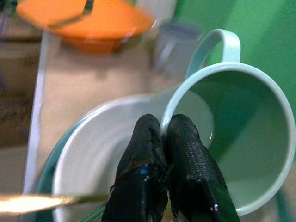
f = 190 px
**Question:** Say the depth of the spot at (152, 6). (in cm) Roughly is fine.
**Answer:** Roughly 42 cm.

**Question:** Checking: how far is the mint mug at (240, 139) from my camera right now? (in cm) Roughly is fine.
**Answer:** I'd say 13 cm.

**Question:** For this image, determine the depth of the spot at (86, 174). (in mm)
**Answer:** Maybe 148 mm.

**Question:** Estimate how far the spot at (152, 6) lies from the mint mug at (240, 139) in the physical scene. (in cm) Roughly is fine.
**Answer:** 39 cm

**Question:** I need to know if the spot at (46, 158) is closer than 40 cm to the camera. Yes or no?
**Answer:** yes

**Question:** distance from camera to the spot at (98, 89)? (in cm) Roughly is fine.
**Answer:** 28 cm.

